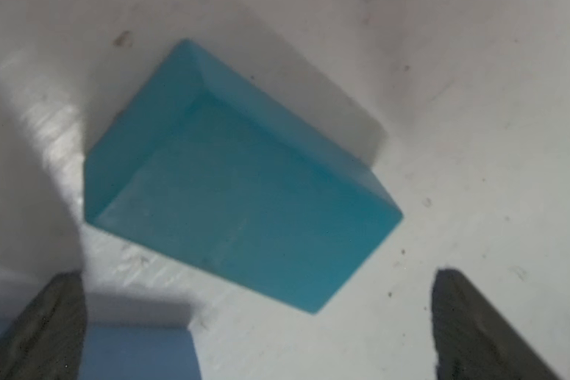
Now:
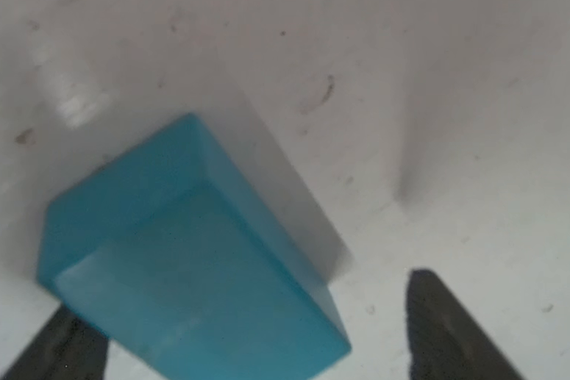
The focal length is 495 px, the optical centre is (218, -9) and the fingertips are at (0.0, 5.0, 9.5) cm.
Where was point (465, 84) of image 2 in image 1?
out of view
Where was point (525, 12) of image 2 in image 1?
out of view
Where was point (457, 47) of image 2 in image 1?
out of view
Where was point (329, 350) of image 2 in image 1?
[382, 222]
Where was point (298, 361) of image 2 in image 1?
[355, 241]
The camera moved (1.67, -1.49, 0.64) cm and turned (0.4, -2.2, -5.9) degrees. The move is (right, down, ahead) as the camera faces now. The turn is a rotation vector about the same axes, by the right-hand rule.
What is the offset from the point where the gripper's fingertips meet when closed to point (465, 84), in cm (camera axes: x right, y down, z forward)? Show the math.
In image 1: out of view, so can't triangulate
Estimated depth ~ 9.7 cm
Right of the camera = (x - centre x) * depth / focal length = (465 - 218) * 9.7 / 495 = 4.8 cm
Down from the camera = (y - centre y) * depth / focal length = (84 - (-9)) * 9.7 / 495 = 1.8 cm
From the fingertips = (right, down, depth) - fingertips = (4.8, 1.8, 9.7) - (0.0, 5.0, 9.5) = (4.8, -3.2, 0.2) cm
If I closed now, would that point be between the fingertips? no
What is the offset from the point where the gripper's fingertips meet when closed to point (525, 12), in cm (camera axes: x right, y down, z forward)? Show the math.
In image 1: out of view, so can't triangulate
Estimated depth ~ 9.2 cm
Right of the camera = (x - centre x) * depth / focal length = (525 - 218) * 9.2 / 495 = 5.7 cm
Down from the camera = (y - centre y) * depth / focal length = (12 - (-9)) * 9.2 / 495 = 0.4 cm
From the fingertips = (right, down, depth) - fingertips = (5.7, 0.4, 9.2) - (0.0, 5.0, 9.5) = (5.7, -4.6, -0.3) cm
If I closed now, would that point be between the fingertips? no
